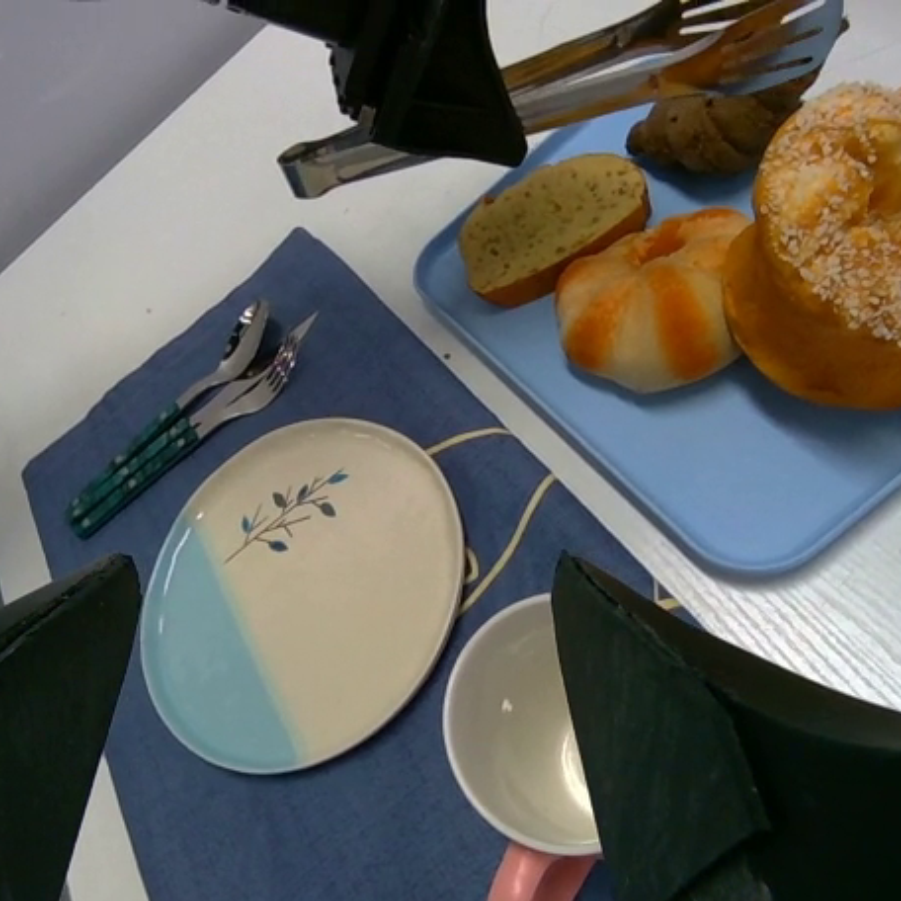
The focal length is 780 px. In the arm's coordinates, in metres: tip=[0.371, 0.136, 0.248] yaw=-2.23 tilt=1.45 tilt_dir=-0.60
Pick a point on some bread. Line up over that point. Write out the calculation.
Bread: at (581, 202)
Spot straight below the gripper: (597, 782)
Error right in the picture ≈ 0.042 m, ignoring height (the point only appears left of the landing spot because of the viewpoint)
Error up in the picture ≈ 0.308 m
Picture right, in the arm's axes = (cos(yaw), sin(yaw)) = (cos(-2.23), sin(-2.23)) = (-0.612, -0.790)
Picture up, in the arm's axes = (-sin(yaw), cos(yaw)) = (0.790, -0.612)
Move = error right * picture right + error up * picture up = 0.042 * (-0.612, -0.790) + 0.308 * (0.790, -0.612) = (0.218, -0.222) m
Target = tip + move = (0.371, 0.136) + (0.218, -0.222) = (0.589, -0.086) m
Length of the move = sqrt(0.218^2 + (-0.222)^2) = 0.311 m
Lined up already (within 0.02 m)? 0.311 >= 0.02, so no
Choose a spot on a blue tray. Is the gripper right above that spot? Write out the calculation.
Blue tray: at (757, 475)
Spot straight below the gripper: (597, 782)
Error right in the picture ≈ 0.091 m
Error up in the picture ≈ 0.125 m
Picture right, in the arm's axes = (cos(yaw), sin(yaw)) = (cos(-2.23), sin(-2.23)) = (-0.612, -0.790)
Picture up, in the arm's axes = (-sin(yaw), cos(yaw)) = (0.790, -0.612)
Move = error right * picture right + error up * picture up = 0.091 * (-0.612, -0.790) + 0.125 * (0.790, -0.612) = (0.043, -0.148) m
Target = tip + move = (0.371, 0.136) + (0.043, -0.148) = (0.414, -0.012) m
Length of the move = sqrt(0.043^2 + (-0.148)^2) = 0.154 m
Lined up (within 0.02 m)? 0.154 >= 0.02, so no
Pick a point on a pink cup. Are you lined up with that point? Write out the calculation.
Pink cup: at (506, 716)
Spot straight below the gripper: (597, 782)
Error right in the picture ≈ -0.014 m
Error up in the picture ≈ 0.010 m
Picture right, in the arm's axes = (cos(yaw), sin(yaw)) = (cos(-2.23), sin(-2.23)) = (-0.612, -0.790)
Picture up, in the arm's axes = (-sin(yaw), cos(yaw)) = (0.790, -0.612)
Move = error right * picture right + error up * picture up = -0.014 * (-0.612, -0.790) + 0.010 * (0.790, -0.612) = (0.016, 0.005) m
Target = tip + move = (0.371, 0.136) + (0.016, 0.005) = (0.387, 0.141) m
Length of the move = sqrt(0.016^2 + 0.005^2) = 0.017 m
Lined up (within 0.02 m)? 0.017 < 0.02, so yes
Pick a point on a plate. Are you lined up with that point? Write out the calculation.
Plate: at (305, 591)
Spot straight below the gripper: (597, 782)
Error right in the picture ≈ -0.147 m
Error up in the picture ≈ 0.113 m
Picture right, in the arm's axes = (cos(yaw), sin(yaw)) = (cos(-2.23), sin(-2.23)) = (-0.612, -0.790)
Picture up, in the arm's axes = (-sin(yaw), cos(yaw)) = (0.790, -0.612)
Move = error right * picture right + error up * picture up = -0.147 * (-0.612, -0.790) + 0.113 * (0.790, -0.612) = (0.179, 0.047) m
Target = tip + move = (0.371, 0.136) + (0.179, 0.047) = (0.550, 0.183) m
Length of the move = sqrt(0.179^2 + 0.047^2) = 0.185 m
Lined up (within 0.02 m)? 0.185 >= 0.02, so no
